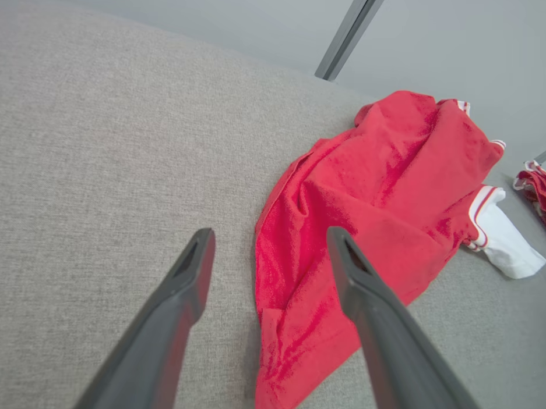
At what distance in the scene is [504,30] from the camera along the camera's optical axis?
675mm

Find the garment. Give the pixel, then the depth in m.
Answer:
(373, 214), 0.209 m

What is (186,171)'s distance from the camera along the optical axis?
21.9cm

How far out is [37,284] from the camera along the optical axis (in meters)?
0.147

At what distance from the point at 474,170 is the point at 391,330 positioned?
1.118 feet

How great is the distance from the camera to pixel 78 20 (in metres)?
0.300

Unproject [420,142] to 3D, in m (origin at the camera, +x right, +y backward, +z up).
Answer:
(0.160, -0.307, 0.067)

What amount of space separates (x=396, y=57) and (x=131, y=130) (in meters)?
0.721

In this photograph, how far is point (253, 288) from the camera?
187 mm

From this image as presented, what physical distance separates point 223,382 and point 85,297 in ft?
0.291

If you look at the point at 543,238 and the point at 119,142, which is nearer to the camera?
the point at 119,142

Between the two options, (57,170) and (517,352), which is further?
(517,352)

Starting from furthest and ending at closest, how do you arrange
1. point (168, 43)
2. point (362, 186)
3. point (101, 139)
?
point (168, 43)
point (362, 186)
point (101, 139)

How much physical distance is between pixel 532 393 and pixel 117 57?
49.8 cm

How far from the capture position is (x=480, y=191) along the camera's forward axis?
323mm

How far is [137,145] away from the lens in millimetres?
217

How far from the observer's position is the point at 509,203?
40.9 centimetres

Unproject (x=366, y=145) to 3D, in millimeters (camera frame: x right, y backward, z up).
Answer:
(86, -263, 55)
